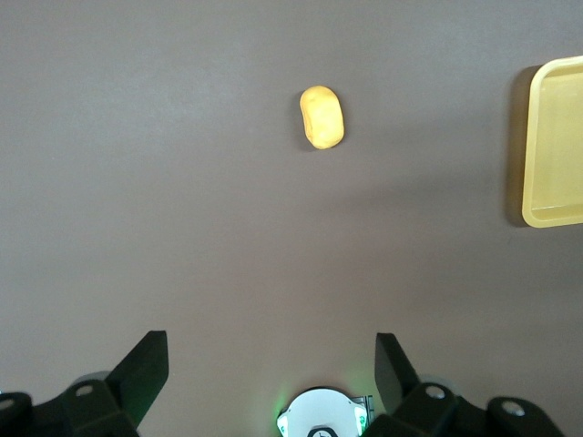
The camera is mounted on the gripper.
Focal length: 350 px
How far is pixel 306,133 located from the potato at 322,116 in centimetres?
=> 4.5
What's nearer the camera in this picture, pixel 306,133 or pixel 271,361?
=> pixel 306,133
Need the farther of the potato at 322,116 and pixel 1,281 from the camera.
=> pixel 1,281
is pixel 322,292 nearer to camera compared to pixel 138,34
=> no
